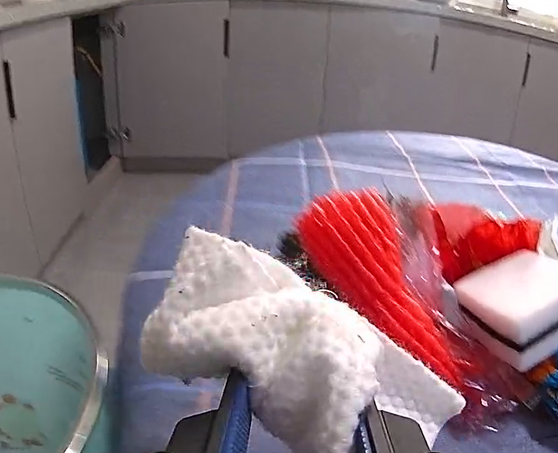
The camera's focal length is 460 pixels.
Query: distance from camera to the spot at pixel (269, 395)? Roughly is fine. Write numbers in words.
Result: Eleven centimetres.
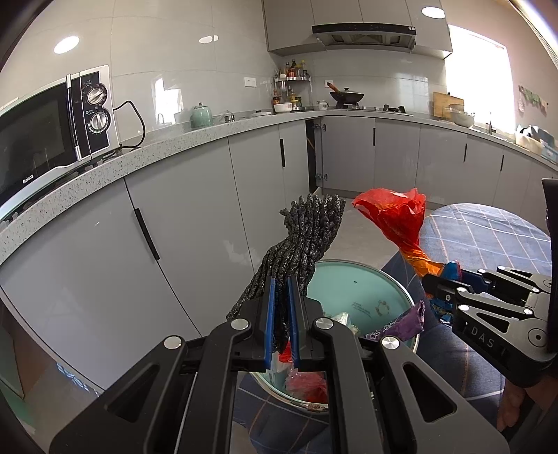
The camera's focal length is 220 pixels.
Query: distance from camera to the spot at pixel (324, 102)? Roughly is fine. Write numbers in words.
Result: One hundred sixty-four centimetres.
